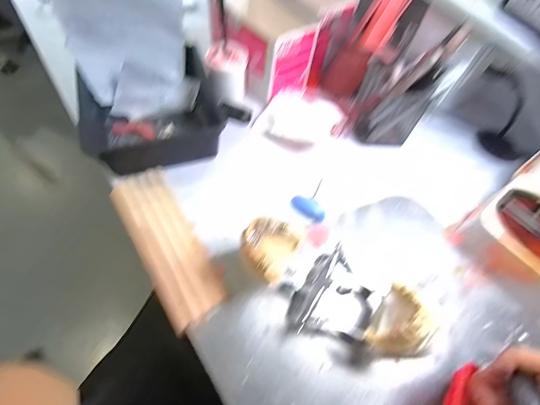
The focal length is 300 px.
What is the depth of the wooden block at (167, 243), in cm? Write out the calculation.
Edges: (132, 176), (202, 318)
True span ≈ 17.7 cm
Apparent span = √((202 - 132)² + (318 - 176)²) = 158 px
Distance = focal length · true span / apparent span = 300 · 17.7 / 158 = 33.6 cm
